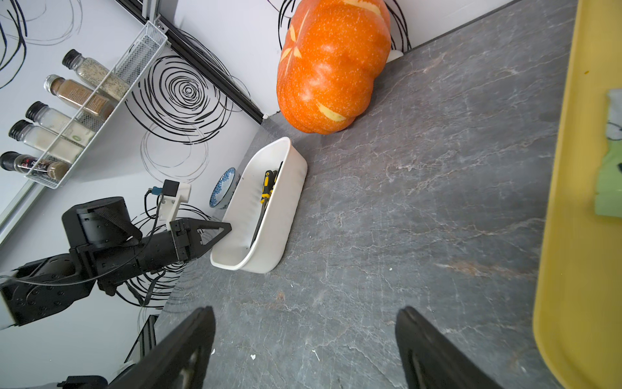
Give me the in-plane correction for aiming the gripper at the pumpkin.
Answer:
4.2 cm right; 12.8 cm up
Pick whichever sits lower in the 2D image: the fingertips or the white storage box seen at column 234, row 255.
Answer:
the fingertips
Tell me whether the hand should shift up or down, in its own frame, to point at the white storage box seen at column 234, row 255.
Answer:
down
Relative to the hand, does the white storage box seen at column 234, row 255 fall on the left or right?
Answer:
left
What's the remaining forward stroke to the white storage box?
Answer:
approx. 27.6 cm
